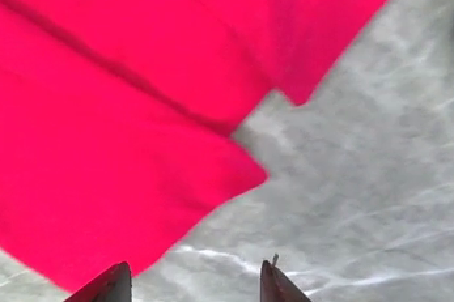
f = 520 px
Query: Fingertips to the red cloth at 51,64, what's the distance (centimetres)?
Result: 10.3 centimetres
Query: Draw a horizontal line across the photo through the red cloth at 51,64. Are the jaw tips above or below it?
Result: below
